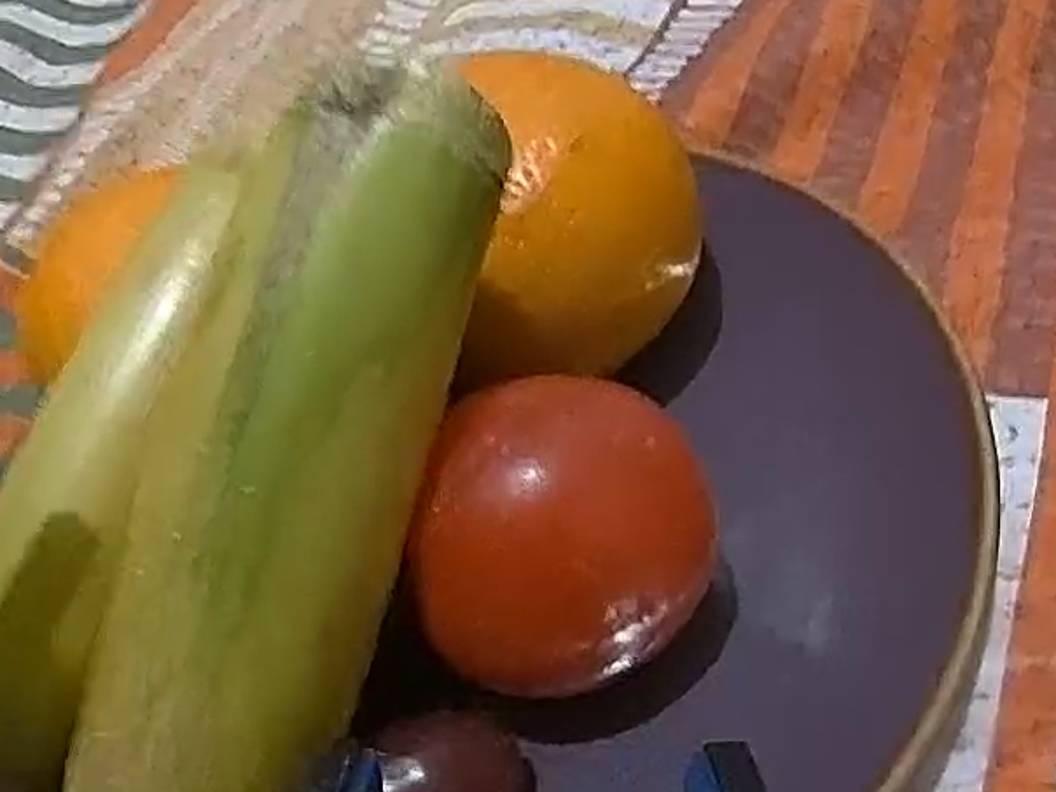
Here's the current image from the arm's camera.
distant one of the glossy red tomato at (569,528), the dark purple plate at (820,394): dark purple plate
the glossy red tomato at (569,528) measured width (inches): 1.6
